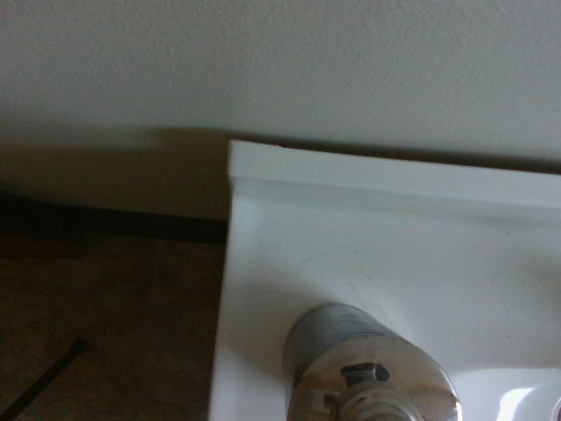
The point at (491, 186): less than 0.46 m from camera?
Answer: yes
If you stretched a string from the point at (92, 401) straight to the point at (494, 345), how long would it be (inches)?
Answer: 40.6 in
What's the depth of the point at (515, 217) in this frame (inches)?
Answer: 13.8 in
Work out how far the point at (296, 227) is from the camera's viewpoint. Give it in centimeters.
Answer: 36.5 cm
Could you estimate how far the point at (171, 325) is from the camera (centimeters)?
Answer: 120.0 cm
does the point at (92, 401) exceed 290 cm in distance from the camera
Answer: no
